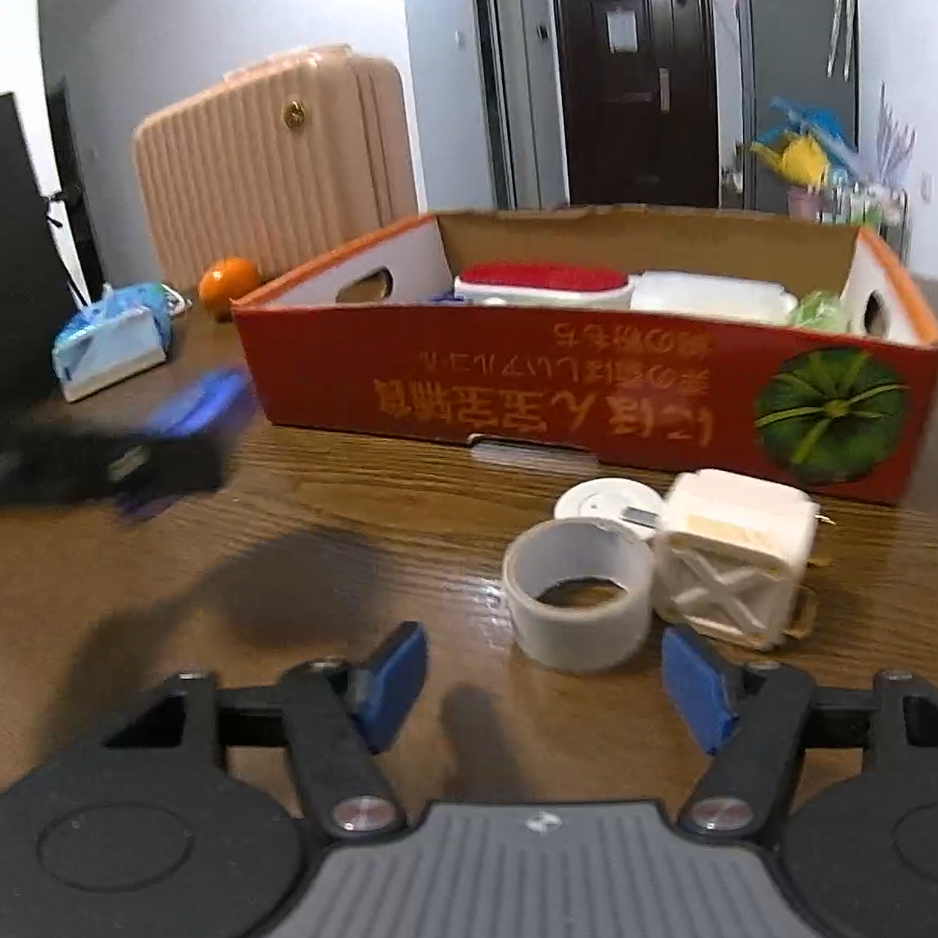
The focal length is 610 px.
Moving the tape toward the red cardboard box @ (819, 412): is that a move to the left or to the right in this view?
Right.
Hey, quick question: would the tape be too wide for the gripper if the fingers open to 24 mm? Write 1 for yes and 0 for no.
1
